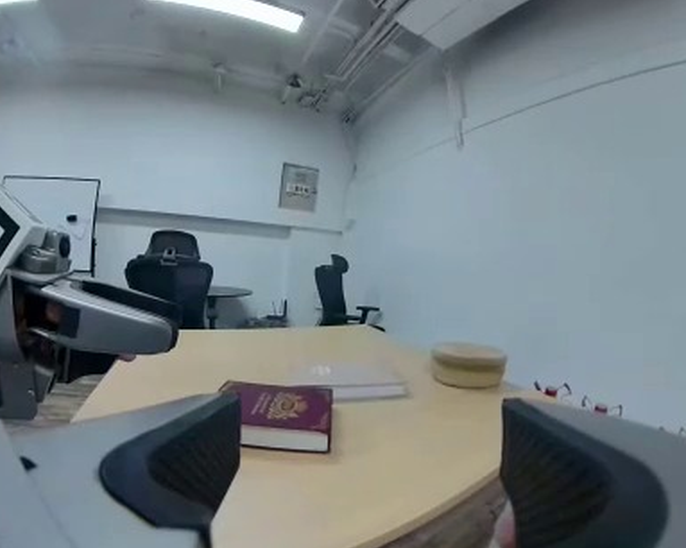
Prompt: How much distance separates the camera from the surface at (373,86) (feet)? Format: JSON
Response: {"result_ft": 9.2}

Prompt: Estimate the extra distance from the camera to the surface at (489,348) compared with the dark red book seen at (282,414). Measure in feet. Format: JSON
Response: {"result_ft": 0.9}

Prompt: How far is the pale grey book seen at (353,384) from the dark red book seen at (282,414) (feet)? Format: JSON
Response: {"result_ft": 0.7}

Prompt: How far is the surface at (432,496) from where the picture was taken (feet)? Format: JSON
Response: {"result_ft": 0.9}

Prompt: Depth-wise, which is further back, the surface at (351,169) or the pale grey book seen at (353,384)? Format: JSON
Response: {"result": "surface at (351,169)"}

